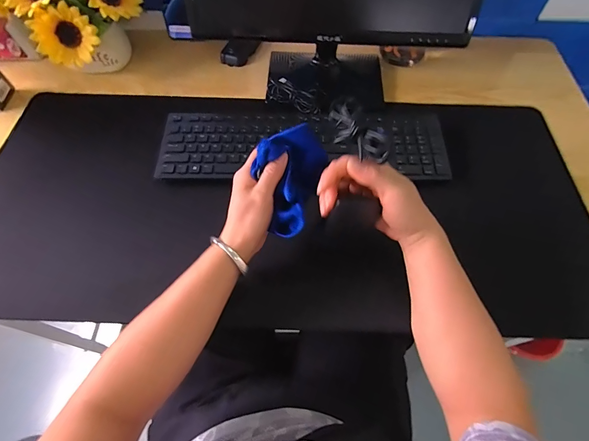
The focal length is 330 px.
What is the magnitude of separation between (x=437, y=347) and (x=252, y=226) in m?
0.24

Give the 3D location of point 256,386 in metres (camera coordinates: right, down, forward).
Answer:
(-0.054, 0.239, 0.477)

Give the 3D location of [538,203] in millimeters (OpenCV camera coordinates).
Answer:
(334, -23, 454)

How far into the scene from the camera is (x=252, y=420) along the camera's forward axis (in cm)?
41.3

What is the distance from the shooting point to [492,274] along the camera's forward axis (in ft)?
1.55

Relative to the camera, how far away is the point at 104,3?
52.3 centimetres

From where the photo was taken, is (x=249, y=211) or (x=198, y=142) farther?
(x=198, y=142)

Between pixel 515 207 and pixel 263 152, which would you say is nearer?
pixel 263 152

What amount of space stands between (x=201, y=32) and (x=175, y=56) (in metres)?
0.15

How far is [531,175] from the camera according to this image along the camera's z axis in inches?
18.42

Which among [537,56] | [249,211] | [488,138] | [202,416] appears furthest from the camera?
[537,56]

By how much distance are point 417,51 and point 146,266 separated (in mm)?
684

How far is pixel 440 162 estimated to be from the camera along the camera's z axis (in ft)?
1.65

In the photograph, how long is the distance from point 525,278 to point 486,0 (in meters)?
0.59

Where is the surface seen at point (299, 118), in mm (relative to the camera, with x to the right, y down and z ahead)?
(7, -169, 547)

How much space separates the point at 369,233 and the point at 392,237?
77 millimetres

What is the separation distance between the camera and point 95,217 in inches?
23.98

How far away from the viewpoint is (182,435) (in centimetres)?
42.5

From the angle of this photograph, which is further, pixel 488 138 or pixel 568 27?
pixel 568 27

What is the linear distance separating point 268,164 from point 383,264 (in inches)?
8.31

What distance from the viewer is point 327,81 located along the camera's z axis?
589 mm

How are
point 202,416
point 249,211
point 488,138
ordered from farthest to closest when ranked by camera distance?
point 488,138
point 202,416
point 249,211

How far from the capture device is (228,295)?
0.39 meters
